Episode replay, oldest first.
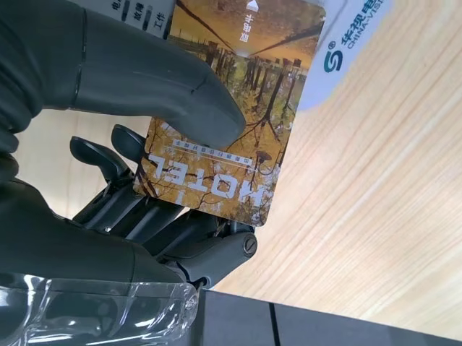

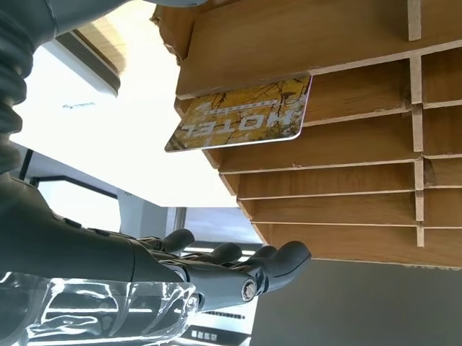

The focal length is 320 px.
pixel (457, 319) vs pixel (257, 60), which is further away pixel (457, 319)
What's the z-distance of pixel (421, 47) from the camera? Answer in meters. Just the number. 0.092
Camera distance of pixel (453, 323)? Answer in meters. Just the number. 0.252
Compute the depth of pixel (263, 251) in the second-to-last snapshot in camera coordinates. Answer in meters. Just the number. 0.331
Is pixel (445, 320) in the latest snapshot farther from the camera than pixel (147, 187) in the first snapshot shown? Yes.
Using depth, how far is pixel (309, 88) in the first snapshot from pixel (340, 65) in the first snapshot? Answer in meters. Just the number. 0.024
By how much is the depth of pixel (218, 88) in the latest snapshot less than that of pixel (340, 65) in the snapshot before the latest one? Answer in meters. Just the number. 0.077
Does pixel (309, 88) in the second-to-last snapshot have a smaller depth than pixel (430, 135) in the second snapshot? No.
